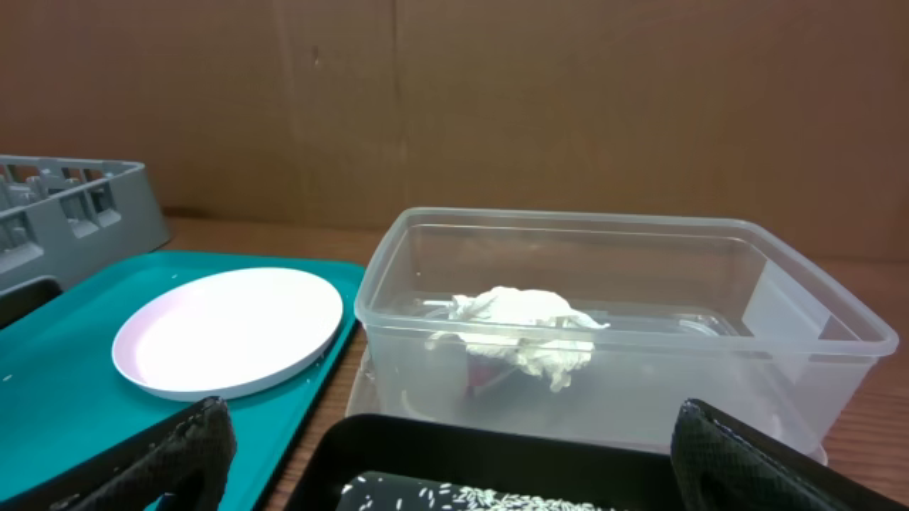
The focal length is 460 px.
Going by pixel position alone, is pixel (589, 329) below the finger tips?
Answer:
No.
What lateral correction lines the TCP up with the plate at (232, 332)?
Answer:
Approximately 7.8 inches to the left.
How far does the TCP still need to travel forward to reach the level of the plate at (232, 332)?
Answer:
About 10.8 inches, forward only.
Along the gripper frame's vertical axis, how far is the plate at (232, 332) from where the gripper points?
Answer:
Shift 6.5 inches down.
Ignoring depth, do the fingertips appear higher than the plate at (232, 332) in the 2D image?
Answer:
No.
